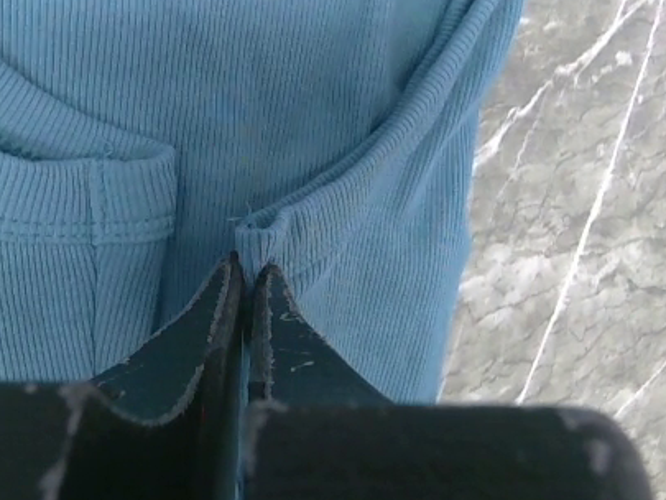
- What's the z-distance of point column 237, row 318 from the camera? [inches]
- About 4.2 in
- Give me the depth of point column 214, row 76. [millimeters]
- About 158 mm
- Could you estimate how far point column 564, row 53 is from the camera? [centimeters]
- About 22.3 cm
